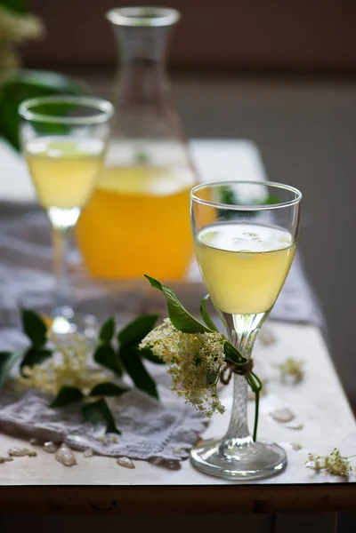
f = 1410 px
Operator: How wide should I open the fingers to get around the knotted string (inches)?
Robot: About 0.3 inches.
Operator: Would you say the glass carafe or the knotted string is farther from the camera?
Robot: The glass carafe.
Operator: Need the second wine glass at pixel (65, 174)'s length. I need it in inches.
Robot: It measures roughly 7.1 inches.
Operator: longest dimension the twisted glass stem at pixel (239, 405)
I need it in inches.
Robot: close to 3.3 inches
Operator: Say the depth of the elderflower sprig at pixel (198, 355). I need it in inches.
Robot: Depth: 31.1 inches.
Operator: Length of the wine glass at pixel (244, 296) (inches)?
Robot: Maybe 6.8 inches.
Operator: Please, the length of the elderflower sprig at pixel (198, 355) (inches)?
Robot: Looks like 4.3 inches.
